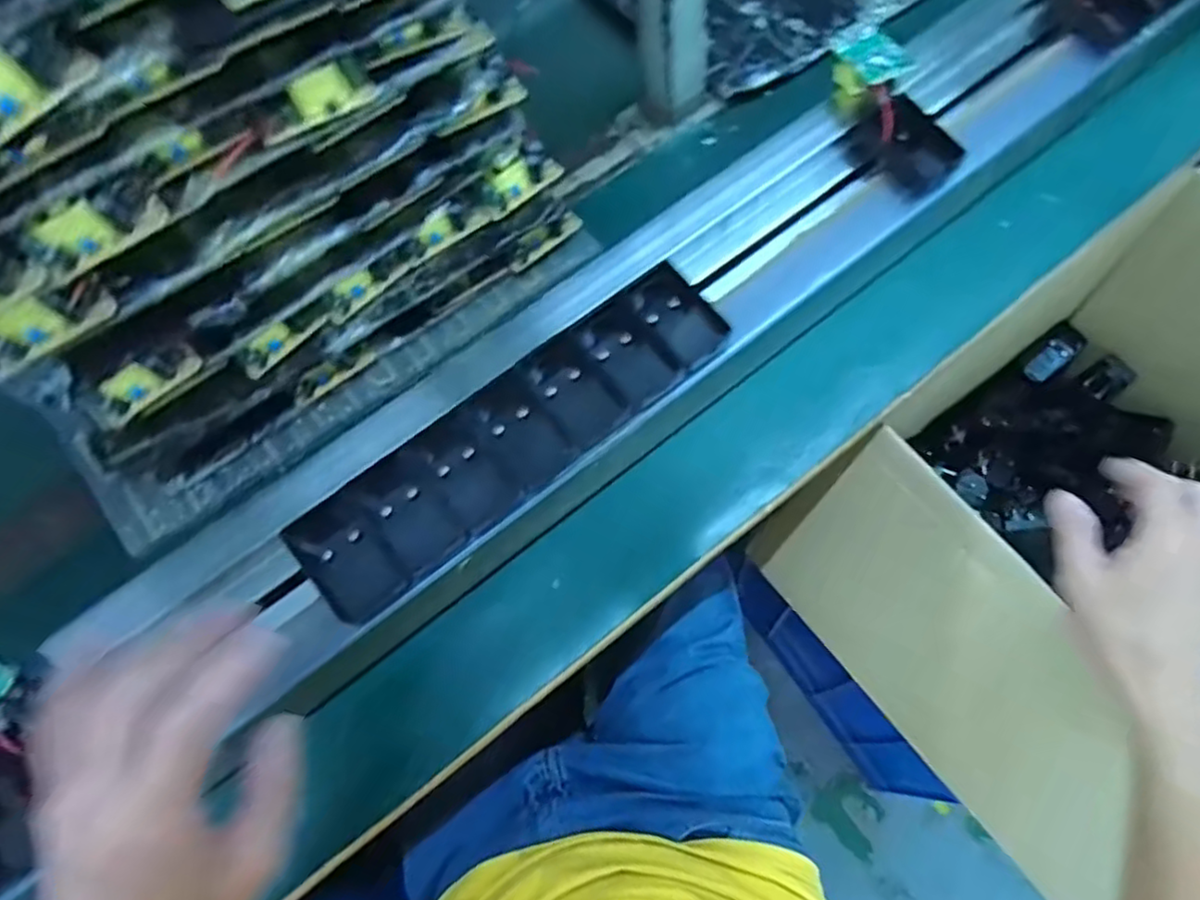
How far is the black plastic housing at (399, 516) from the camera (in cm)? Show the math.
Opposite edges: (376, 465), (445, 561)
Actual size ≈ 7.3 cm
Size in pixels = √((445 − 376)² + (561 − 465)²) = 118 px
Focal length ≈ 660 px
Depth = focal length × actual size / size in pixels = 660 × 7.3 / 118 = 40.8 cm
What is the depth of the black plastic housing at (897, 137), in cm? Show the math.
Opposite edges: (859, 111), (955, 171)
Actual size ≈ 8.2 cm
Size in pixels = √((955 − 859)² + (171 − 111)²) = 113 px
Depth = focal length × actual size / size in pixels = 660 × 8.2 / 113 = 47.9 cm
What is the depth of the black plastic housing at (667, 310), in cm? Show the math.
Opposite edges: (640, 278), (711, 356)
Actual size ≈ 7.0 cm
Size in pixels = √((711 − 640)² + (356 − 278)²) = 105 px
Depth = focal length × actual size / size in pixels = 660 × 7.0 / 105 = 44.0 cm
